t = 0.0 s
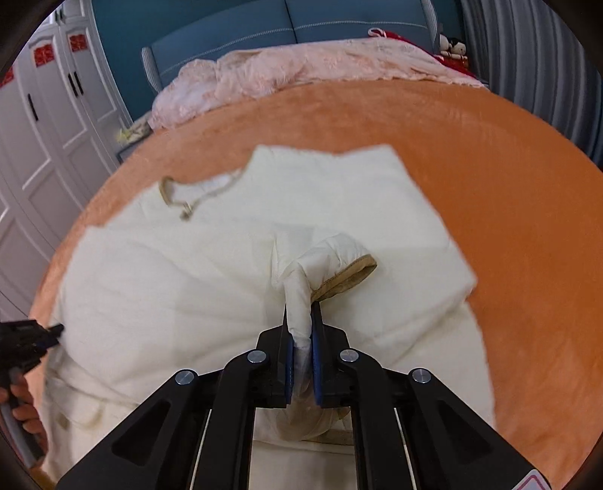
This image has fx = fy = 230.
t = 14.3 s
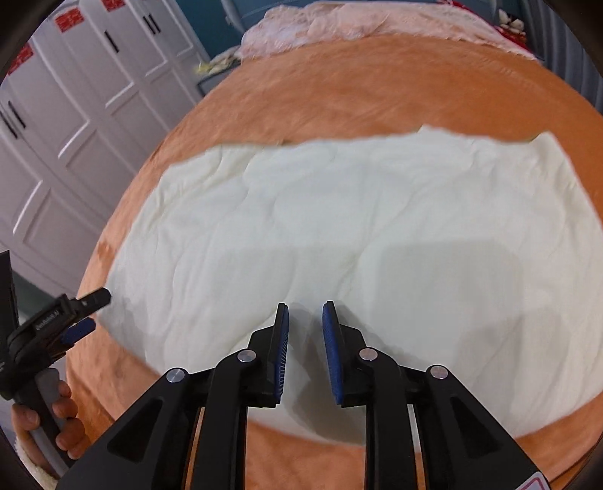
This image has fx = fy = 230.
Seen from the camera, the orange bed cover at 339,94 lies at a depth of 37.7 cm.
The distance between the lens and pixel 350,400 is 6.4 cm.
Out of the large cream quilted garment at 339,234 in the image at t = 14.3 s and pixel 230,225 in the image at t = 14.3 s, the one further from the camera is pixel 230,225 in the image at t = 14.3 s.
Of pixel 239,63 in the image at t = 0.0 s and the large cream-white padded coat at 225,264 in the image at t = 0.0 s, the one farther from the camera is pixel 239,63 in the image at t = 0.0 s.
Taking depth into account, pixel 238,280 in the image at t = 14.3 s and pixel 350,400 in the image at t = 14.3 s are 11.8 cm apart.
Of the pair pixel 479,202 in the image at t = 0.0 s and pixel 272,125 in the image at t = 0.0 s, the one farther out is pixel 272,125 in the image at t = 0.0 s.
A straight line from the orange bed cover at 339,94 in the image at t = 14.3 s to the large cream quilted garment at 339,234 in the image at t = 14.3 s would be 37.4 cm long.
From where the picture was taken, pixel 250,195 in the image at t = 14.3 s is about 20.5 cm away.
